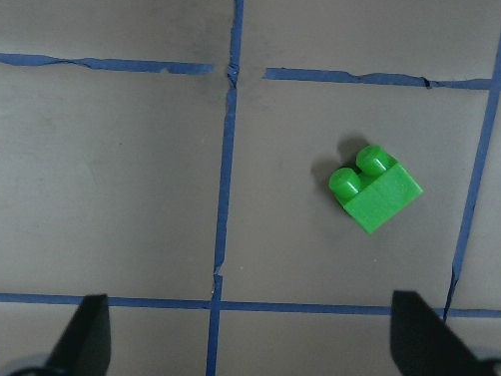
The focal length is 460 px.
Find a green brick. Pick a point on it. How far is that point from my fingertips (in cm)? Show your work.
Where the fingertips would meet: pixel (248, 304), depth ≈ 16.0 cm
Green brick: pixel (372, 193), depth ≈ 40.9 cm
Forward = object depth − fingertip depth = 40.9 − 16.0 = 24.9 cm
Right of the fingertips ≈ 12.9 cm
Down from the fingertips ≈ -0.8 cm
Total distance = √(forward² + right² + down²) = √(24.9² + 12.9² + (-0.8)²) = 28.1 cm
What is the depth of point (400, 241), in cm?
45.9
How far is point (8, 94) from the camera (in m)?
0.413
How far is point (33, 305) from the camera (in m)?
0.472
